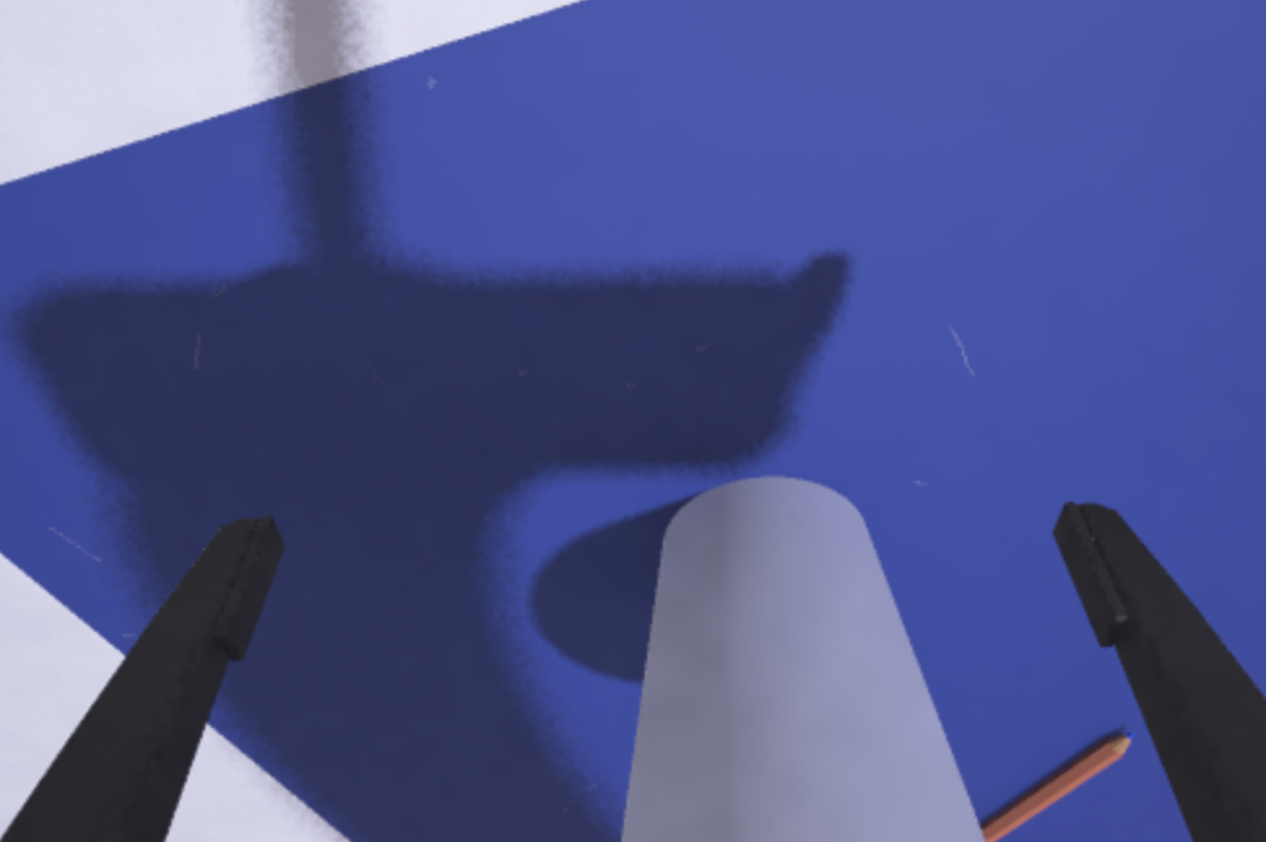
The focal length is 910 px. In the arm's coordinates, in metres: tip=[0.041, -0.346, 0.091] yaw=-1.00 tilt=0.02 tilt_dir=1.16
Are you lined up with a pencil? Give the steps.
Pencil: pixel (1056, 786)
Where the gripper would land: (663, 199)
Offset right in the picture ≈ 0.142 m
Offset up in the picture ≈ -0.248 m
Picture right, in the arm's axes = (cos(yaw), sin(yaw)) = (cos(-1.00), sin(-1.00)) = (0.540, -0.841)
Picture up, in the arm's axes = (-sin(yaw), cos(yaw)) = (0.841, 0.540)
Move = offset right × picture right + offset up × picture up = 0.142 × (0.540, -0.841) + (-0.248) × (0.841, 0.540) = (-0.132, -0.253) m
Goal = tip + move = (0.041, -0.346) + (-0.132, -0.253) = (-0.091, -0.599) m
Distance to move = √((-0.132)² + (-0.253)²) = 0.285 m
Lined up (within 0.02 m)? 0.285 ≥ 0.02, so no
